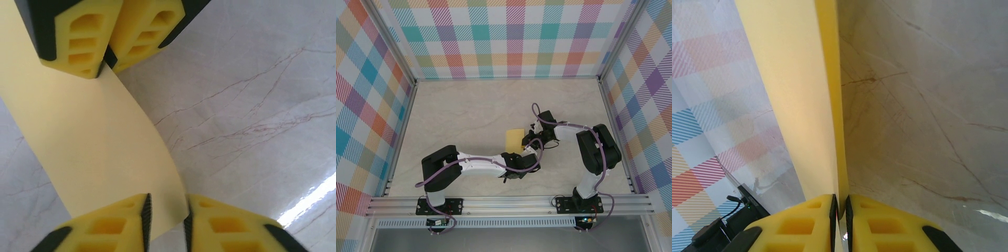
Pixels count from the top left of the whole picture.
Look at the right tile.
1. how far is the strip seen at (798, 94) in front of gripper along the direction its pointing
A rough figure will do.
4 cm
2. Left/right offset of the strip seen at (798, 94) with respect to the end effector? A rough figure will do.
Left 2 cm
